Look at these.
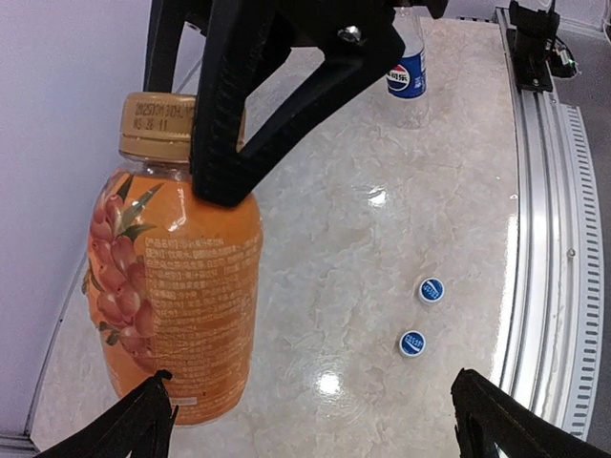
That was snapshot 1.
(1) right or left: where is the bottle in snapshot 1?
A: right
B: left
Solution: B
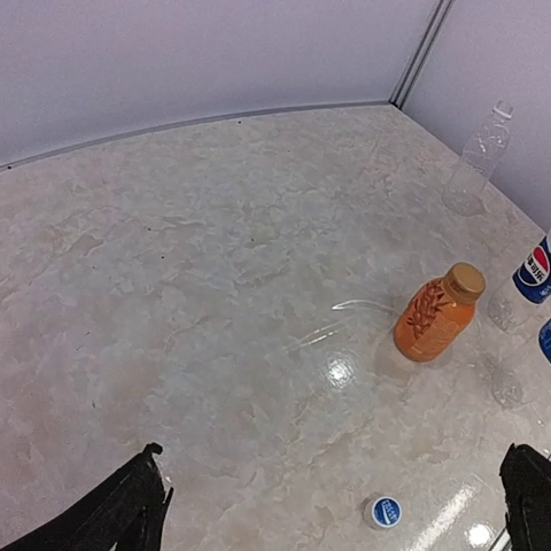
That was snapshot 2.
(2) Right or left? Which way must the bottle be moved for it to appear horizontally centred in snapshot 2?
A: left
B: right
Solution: A
